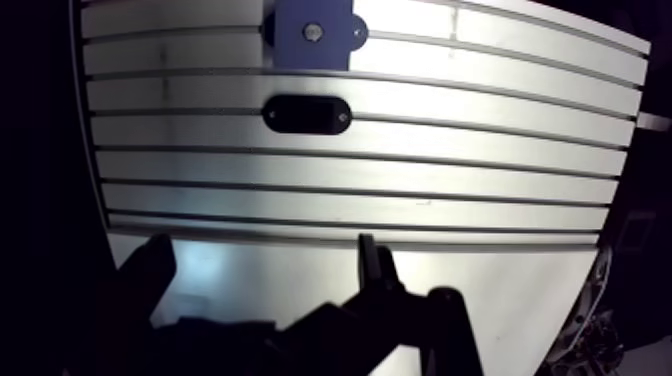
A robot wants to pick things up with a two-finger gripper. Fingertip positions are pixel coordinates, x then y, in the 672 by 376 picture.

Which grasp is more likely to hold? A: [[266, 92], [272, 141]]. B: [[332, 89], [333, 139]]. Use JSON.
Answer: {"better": "B", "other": "slips"}

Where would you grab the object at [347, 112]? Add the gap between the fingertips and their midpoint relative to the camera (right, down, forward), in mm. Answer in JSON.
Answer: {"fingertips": [[295, 142], [312, 83]], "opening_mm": 76, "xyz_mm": [-33, -100, 444]}

